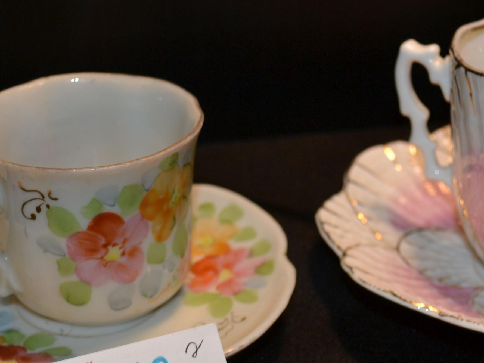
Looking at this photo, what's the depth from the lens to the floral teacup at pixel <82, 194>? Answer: roughly 28.2 centimeters
